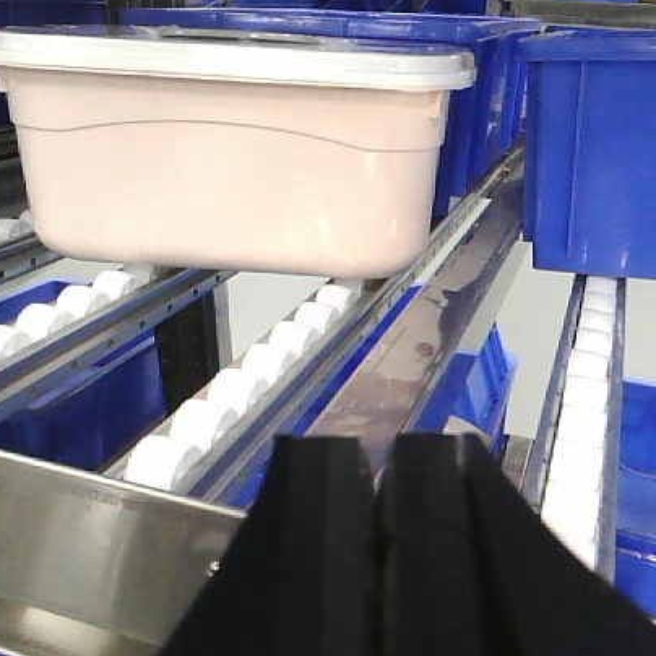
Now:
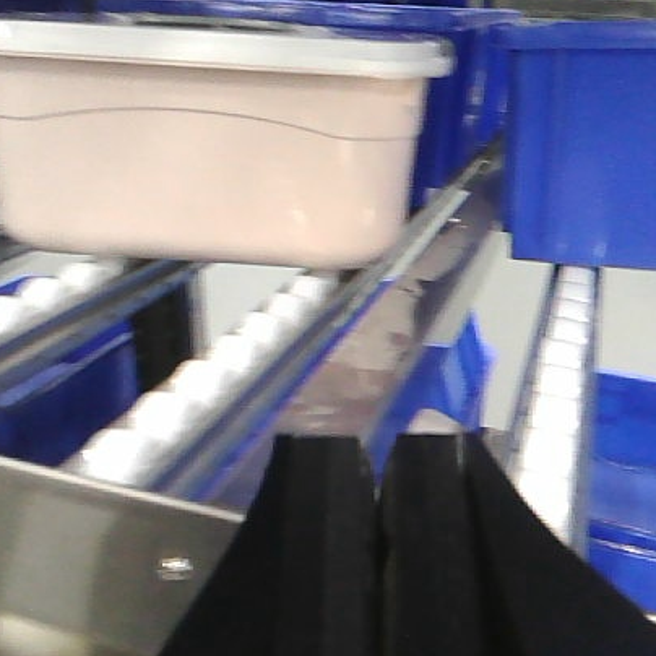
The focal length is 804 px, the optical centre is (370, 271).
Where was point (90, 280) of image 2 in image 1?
[121, 288]
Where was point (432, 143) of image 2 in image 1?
[454, 153]
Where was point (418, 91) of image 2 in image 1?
[440, 103]
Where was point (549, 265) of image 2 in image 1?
[573, 275]
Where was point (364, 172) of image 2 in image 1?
[389, 183]
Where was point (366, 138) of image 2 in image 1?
[391, 150]
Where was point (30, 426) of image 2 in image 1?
[57, 428]
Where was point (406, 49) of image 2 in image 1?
[429, 62]
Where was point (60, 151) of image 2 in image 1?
[92, 163]
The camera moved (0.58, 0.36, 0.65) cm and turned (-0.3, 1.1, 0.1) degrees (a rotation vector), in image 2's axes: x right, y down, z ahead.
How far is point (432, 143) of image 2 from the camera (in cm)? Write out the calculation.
Same point in image 1: (454, 153)
Lens distortion: small
With the camera's turn undone = (454, 153) rotated by (0.3, -1.1, -0.1) degrees = (438, 149)
Disparity in x = 438 - 432 = 6 px, too small to triangulate
Depth ≈ 71.1 cm
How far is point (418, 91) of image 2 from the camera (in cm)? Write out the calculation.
Same point in image 1: (440, 103)
Lens distortion: small
With the camera's turn undone = (440, 103) rotated by (0.3, -1.1, -0.1) degrees = (424, 99)
Disparity in y = 99 - 91 = 8 px, too small to triangulate
Depth ≈ 49.9 cm
